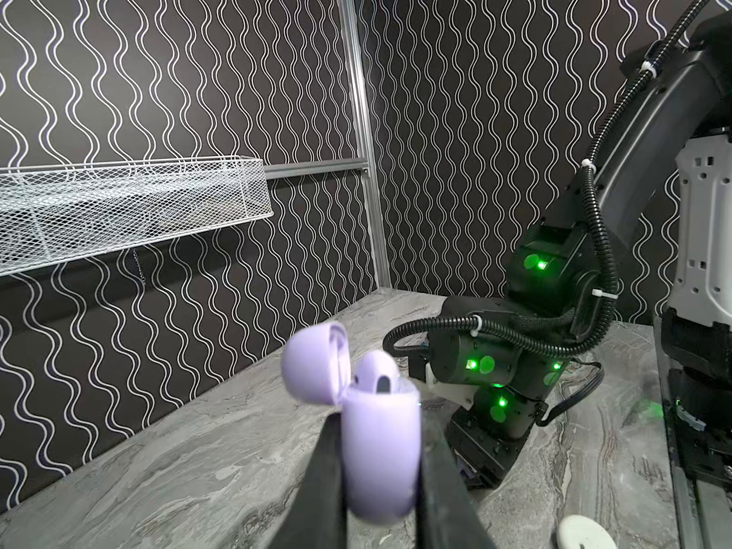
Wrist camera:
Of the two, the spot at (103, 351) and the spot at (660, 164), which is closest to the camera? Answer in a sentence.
The spot at (103, 351) and the spot at (660, 164) differ in depth, and the closer of them is the spot at (660, 164).

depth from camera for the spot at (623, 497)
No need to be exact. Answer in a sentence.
The spot at (623, 497) lies at roughly 13 in from the camera.

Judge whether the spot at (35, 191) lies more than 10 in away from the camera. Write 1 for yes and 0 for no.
1

